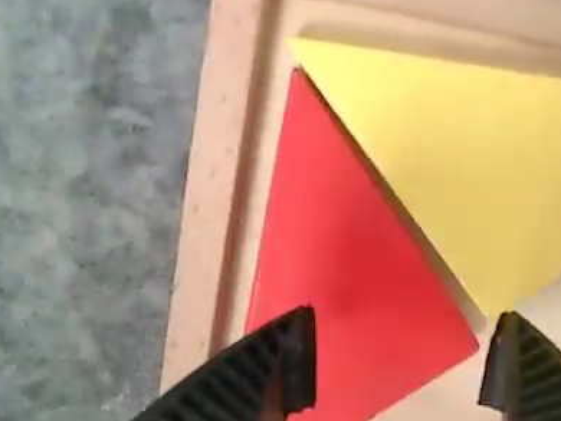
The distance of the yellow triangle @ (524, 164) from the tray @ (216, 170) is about 6.1 centimetres.
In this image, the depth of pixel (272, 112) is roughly 13.3 centimetres.
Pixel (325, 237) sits 13.3 centimetres from the camera.
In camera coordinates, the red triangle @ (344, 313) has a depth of 13.6 centimetres.
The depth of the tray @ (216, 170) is 13.5 centimetres.
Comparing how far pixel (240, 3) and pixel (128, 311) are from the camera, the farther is pixel (128, 311).
